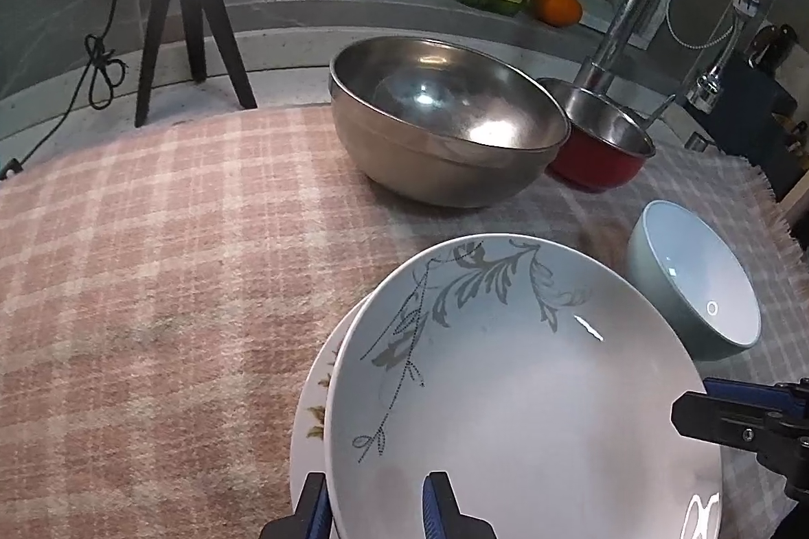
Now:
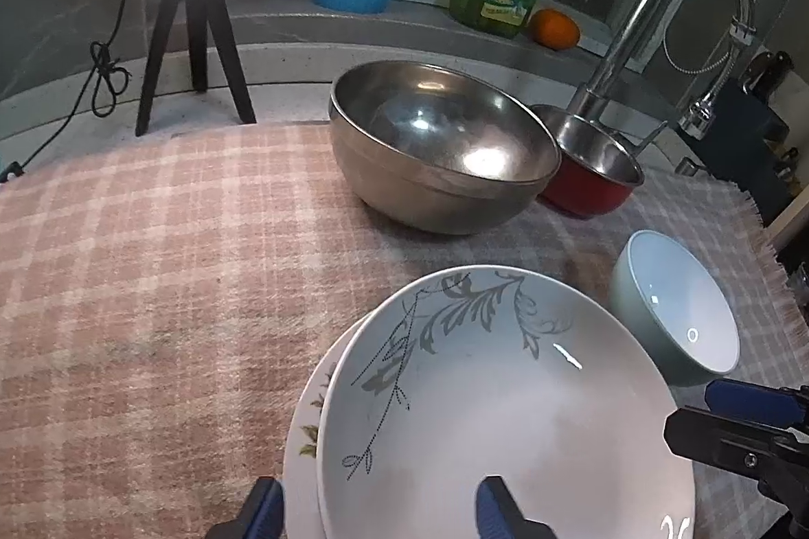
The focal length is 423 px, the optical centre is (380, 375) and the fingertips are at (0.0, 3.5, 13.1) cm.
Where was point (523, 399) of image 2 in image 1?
[543, 373]
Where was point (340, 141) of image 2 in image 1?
[343, 117]
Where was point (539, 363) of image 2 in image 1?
[558, 336]
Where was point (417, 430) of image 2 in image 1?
[432, 408]
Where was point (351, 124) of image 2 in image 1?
[353, 97]
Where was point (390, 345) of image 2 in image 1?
[401, 319]
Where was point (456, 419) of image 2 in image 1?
[473, 395]
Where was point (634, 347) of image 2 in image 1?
[656, 319]
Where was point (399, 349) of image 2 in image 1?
[410, 322]
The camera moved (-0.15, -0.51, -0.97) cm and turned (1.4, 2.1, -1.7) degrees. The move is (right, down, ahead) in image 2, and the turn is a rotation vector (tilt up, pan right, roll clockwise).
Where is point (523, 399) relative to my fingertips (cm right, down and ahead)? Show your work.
Match in image 1: (543, 373)
Lens distortion: small
Corrected for the turn = (543, 373) rotated by (-1.4, -2.1, 1.7) degrees = (525, 388)
Parallax in y = 388 − 399 = -11 px
Pixels from centre = 388 − 375 = 13 px
Depth = (focal length × move down − pixels from centre × move ahead) ÷ parallax = (423 × (-0.51) − 13 × (-0.97)) ÷ (-11) = (-215.73 − (-12.61)) ÷ (-11) = -203.12 ÷ (-11) = 18.5 cm
Right of the camera ≈ 6.5 cm
Down from the camera ≈ 1.1 cm
From the fingertips = (right, down, depth) − fingertips = (6.5, 1.1, 18.5) − (0.0, 3.5, 13.1) = (6.5, -2.4, 5.4) cm
Is that point where the fingertips would close? no
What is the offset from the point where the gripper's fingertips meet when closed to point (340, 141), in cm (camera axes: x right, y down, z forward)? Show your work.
Match in image 1: (343, 117)
Lens distortion: too large to triangulate
Estimated depth ≈ 20.0 cm
Right of the camera ≈ -2.1 cm
Down from the camera ≈ -12.5 cm
From the fingertips = (right, down, depth) − fingertips = (-2.1, -12.5, 20.0) − (0.0, 3.5, 13.1) = (-2.1, -16.0, 6.9) cm
Is that point where the fingertips would close? no
